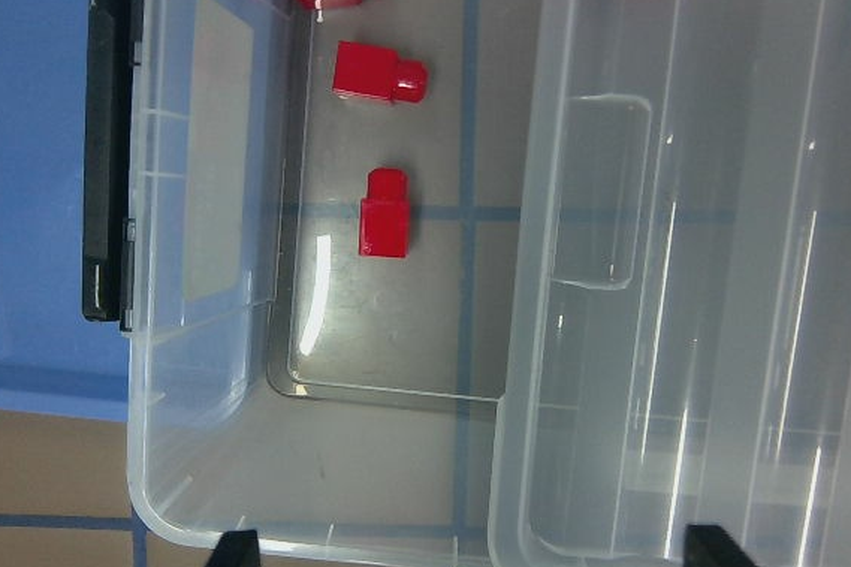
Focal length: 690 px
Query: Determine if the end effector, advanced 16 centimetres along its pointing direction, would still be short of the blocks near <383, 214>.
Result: yes
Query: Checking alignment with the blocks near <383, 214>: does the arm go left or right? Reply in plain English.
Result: left
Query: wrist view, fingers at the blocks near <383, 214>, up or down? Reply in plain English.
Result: In the picture, up.
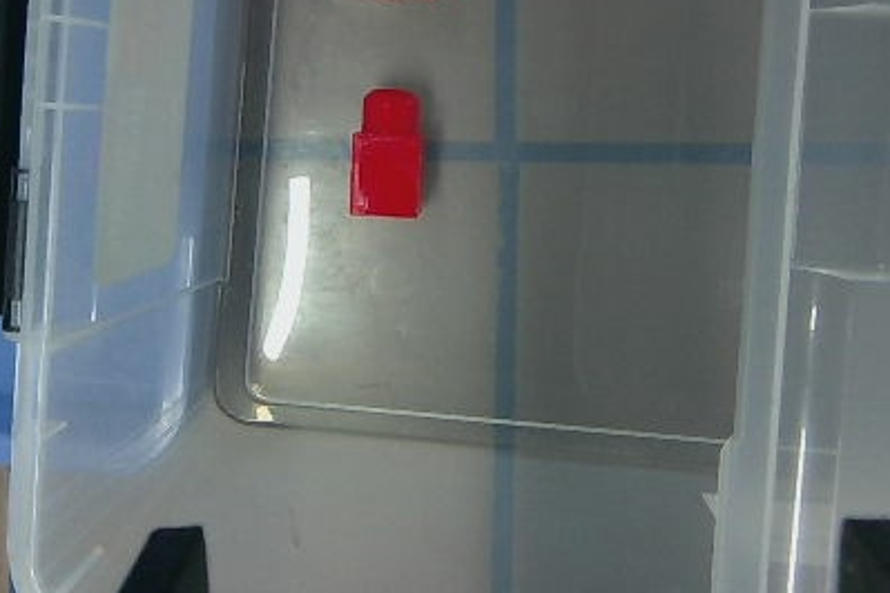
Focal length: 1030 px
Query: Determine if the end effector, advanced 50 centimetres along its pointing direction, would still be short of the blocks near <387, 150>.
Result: no
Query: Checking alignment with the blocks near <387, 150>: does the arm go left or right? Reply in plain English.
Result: left
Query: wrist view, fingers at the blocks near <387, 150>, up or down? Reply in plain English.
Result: In the picture, up.
